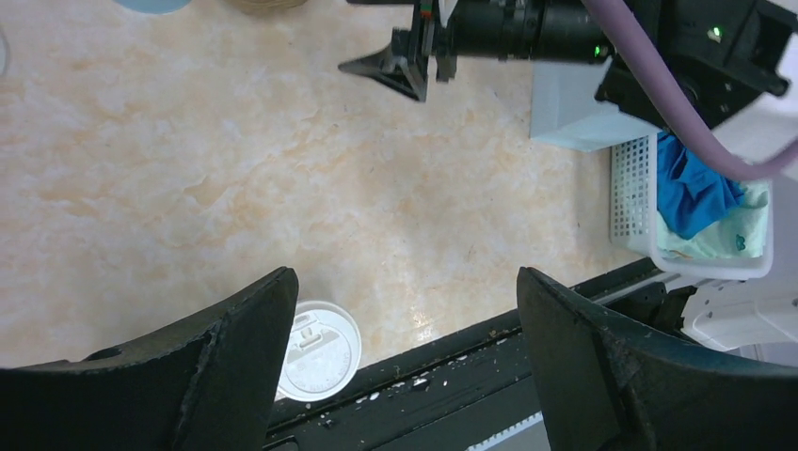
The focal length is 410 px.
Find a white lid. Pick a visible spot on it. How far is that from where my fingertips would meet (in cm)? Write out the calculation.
Where the fingertips would meet: pixel (405, 278), depth ≈ 14.9 cm
White lid: pixel (325, 349), depth ≈ 35.9 cm
Ahead = object depth - fingertip depth = 35.9 - 14.9 = 21.0 cm
Right of the fingertips ≈ -7.1 cm
Down from the fingertips ≈ 9.1 cm
Straight-line distance = √(ahead² + right² + down²) = √(21.0² + (-7.1)² + 9.1²) = 24.0 cm
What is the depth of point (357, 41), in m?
0.513
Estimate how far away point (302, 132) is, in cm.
48.1
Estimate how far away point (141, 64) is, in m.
0.424
